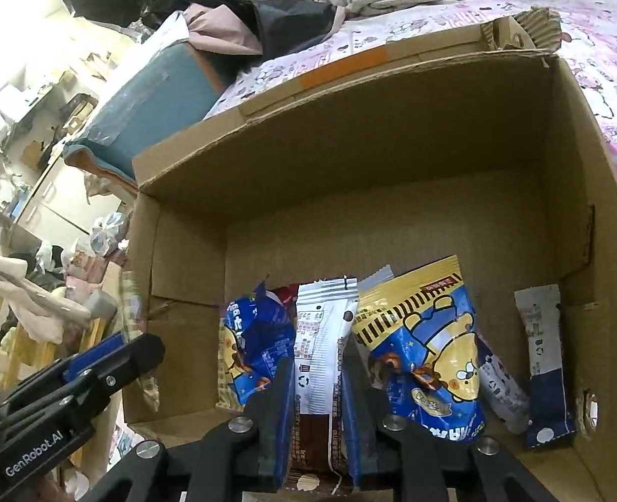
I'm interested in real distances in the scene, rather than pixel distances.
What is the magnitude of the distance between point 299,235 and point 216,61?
771 millimetres

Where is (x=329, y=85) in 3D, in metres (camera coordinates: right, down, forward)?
(0.021, -0.173, 0.287)

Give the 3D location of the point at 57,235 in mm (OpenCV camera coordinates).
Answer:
(-1920, -189, 1776)

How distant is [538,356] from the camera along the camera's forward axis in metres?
0.121

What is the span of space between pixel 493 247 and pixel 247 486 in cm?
17.9

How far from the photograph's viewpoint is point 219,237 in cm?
27.9

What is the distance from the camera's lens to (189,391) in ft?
0.717

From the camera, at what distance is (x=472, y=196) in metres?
0.180

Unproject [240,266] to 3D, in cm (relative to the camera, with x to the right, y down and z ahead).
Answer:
(-6.1, 1.3, 27.1)

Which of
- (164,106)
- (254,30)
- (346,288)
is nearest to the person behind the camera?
(346,288)

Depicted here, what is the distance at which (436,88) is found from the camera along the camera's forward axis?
0.119 meters

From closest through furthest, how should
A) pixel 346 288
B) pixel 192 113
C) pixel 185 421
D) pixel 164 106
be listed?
pixel 346 288 < pixel 185 421 < pixel 164 106 < pixel 192 113

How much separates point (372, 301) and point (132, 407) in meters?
0.179

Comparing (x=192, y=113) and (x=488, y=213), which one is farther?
(x=192, y=113)

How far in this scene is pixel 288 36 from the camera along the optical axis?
0.647 meters

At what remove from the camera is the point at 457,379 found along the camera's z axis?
0.124 m

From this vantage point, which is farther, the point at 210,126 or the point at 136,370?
the point at 210,126

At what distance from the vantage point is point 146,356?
13.9 centimetres

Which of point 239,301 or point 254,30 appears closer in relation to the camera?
point 239,301

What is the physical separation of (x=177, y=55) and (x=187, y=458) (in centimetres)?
82.0

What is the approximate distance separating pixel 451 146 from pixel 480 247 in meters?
0.064

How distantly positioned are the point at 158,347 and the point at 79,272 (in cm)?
225.3

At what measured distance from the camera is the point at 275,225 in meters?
0.261
